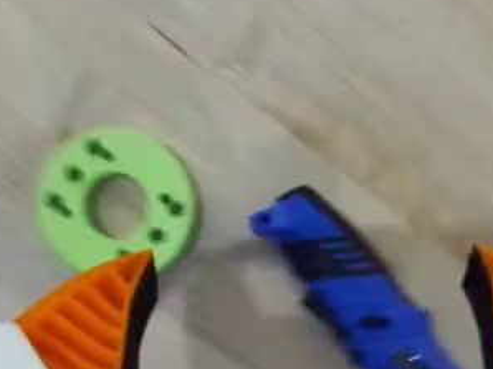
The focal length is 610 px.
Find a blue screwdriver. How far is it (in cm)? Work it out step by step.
Position in the image: (384, 346)
Opposite edges: (352, 363), (419, 306)
Span in pixels = √((419 − 352)² + (363 − 306)²) = 88 px
Actual span ≈ 5.1 cm
Depth = focal length × actual span / span in pixels = 610 × 5.1 / 88 = 35.4 cm
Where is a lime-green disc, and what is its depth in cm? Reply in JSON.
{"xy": [116, 199], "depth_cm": 36.6}
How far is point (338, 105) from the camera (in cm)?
38.2
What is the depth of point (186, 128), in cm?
37.3
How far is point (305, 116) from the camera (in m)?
0.380
